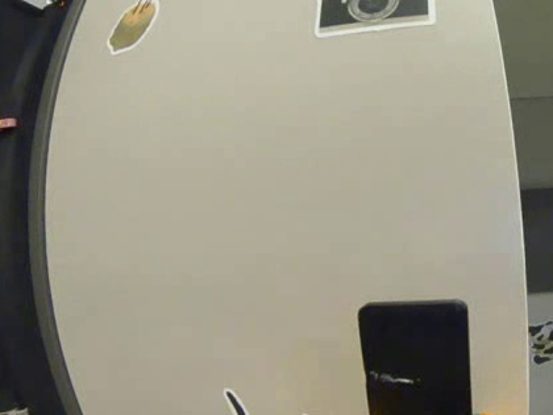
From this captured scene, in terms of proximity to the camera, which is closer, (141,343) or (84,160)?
(141,343)

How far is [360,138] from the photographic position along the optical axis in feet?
0.492

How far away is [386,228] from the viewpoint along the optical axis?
0.469ft

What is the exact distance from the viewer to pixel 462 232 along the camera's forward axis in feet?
0.426

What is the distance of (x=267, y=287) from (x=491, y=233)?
0.088m

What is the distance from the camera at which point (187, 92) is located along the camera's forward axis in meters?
0.192

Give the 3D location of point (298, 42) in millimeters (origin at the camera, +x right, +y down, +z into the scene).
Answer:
(5, -78, 167)

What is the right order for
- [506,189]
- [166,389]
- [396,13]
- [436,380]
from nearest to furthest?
[436,380] < [506,189] < [396,13] < [166,389]

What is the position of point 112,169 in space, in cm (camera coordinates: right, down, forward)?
(-8.8, -2.3, 21.1)

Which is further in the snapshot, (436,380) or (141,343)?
(141,343)

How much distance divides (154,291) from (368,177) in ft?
0.384

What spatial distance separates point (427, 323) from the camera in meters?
0.105

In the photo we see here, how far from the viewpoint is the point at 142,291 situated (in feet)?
0.645

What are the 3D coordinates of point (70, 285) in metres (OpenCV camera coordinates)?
(-0.126, 0.047, 0.226)

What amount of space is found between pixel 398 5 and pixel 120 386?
0.824 ft

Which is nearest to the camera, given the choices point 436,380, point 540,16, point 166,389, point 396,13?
point 436,380

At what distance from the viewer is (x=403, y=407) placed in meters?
0.105

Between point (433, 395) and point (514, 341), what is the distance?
41mm

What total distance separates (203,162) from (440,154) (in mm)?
100

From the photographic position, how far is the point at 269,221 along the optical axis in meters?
0.165

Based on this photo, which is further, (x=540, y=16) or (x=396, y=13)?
(x=540, y=16)

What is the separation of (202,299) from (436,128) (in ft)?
0.407

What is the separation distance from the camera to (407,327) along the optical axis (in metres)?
0.107
